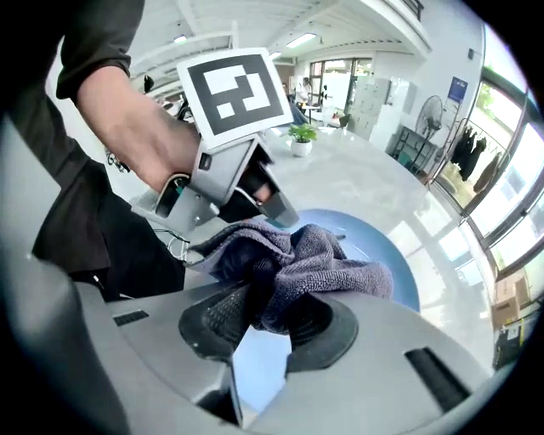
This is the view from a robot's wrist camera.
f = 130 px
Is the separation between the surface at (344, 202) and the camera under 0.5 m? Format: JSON {"value": true}
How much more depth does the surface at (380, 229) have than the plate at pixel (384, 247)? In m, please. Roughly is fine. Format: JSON {"value_m": 0.05}
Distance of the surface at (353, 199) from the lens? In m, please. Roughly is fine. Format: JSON {"value_m": 0.25}
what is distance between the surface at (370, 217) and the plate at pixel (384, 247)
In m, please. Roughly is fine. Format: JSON {"value_m": 0.09}
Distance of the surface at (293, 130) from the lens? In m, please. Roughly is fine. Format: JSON {"value_m": 0.31}
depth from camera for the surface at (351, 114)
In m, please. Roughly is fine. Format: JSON {"value_m": 2.40}
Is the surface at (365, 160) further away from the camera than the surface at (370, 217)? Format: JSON {"value": true}
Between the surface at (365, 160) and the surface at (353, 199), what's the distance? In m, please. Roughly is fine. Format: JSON {"value_m": 0.24}
